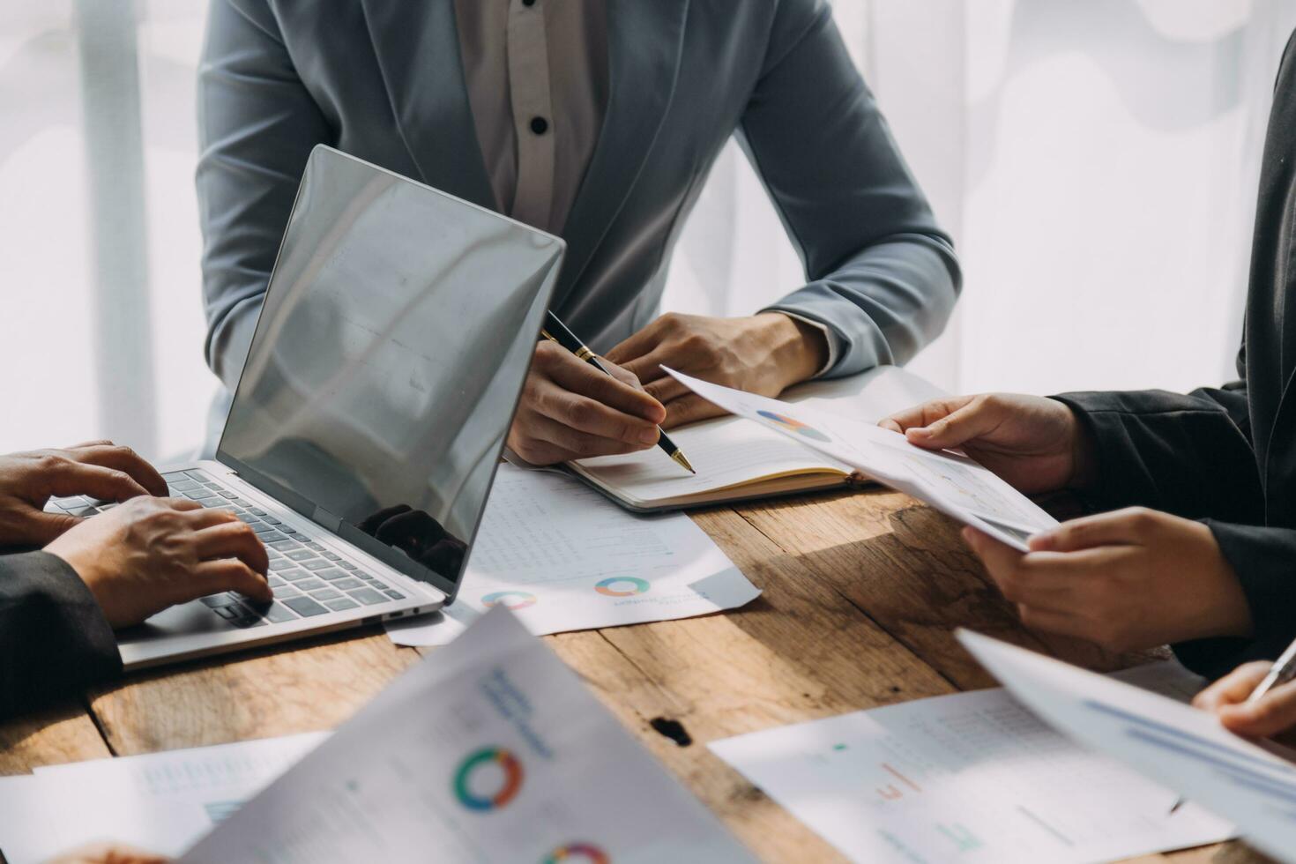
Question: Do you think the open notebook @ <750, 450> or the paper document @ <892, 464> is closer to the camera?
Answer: the paper document

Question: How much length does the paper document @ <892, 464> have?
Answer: 0.26 m

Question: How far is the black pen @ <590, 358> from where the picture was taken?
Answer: 1.38 m

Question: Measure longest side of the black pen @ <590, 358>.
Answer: 0.16 m

